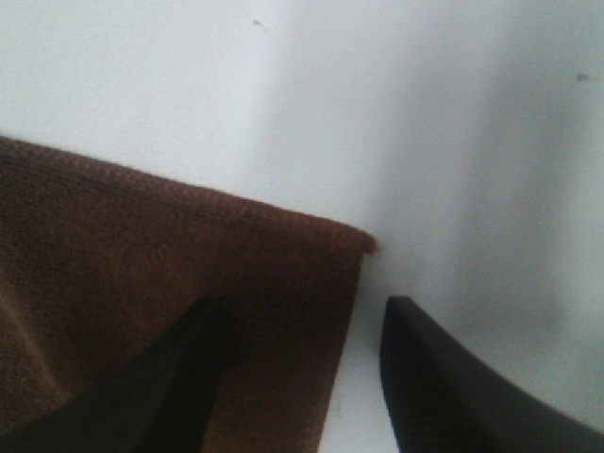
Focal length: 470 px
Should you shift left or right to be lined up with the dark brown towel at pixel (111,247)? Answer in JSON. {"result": "left"}
